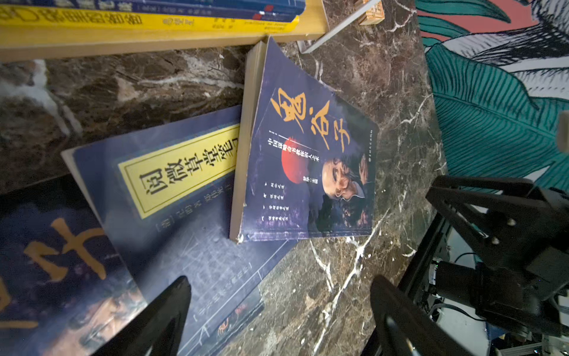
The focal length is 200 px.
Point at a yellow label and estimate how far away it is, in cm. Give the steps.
Pixel: (170, 172)
Opposite edges: (129, 191), (236, 154)
Size in the image = √((236 − 129)² + (191 − 154)²) = 113 px
Physical size ≈ 7.1 cm
Distance = focal length × physical size ÷ size in the image = 200 × 7.1 ÷ 113 = 12.6 cm
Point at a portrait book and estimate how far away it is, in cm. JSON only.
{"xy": [305, 189], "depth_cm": 18.8}
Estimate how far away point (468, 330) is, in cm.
53.8
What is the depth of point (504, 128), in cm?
46.7
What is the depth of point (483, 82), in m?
0.46
